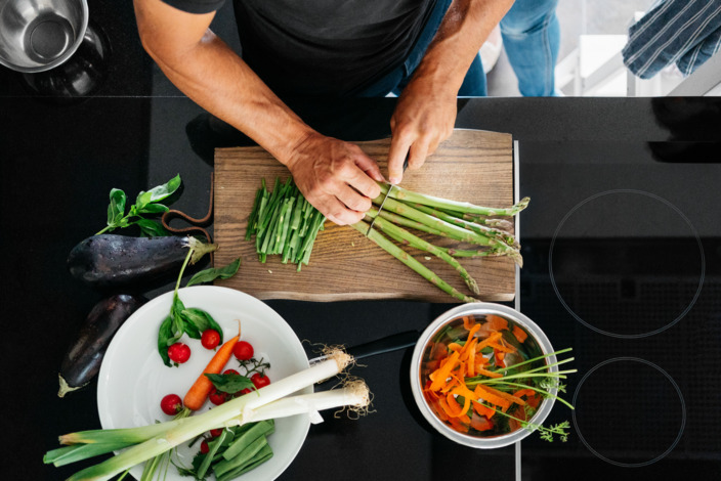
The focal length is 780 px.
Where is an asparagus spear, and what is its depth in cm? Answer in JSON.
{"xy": [451, 204], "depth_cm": 104.4}
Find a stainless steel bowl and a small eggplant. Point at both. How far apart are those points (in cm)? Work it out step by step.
Stainless steel bowl: pixel (422, 372), depth: about 100.8 cm
Small eggplant: pixel (131, 259), depth: about 100.9 cm
Gap in the image plane: about 40.5 cm
Depth gap = 100.9 - 100.8 = 0.1 cm
Distance = sqrt(gap in the image plane^2 + depth gap^2) = sqrt(40.5^2 + 0.1^2) = 40.5 cm
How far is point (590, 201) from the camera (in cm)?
108.9
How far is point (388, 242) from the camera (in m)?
1.039
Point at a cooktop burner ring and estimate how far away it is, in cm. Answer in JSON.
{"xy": [607, 331], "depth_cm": 105.6}
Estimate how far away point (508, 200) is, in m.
1.067
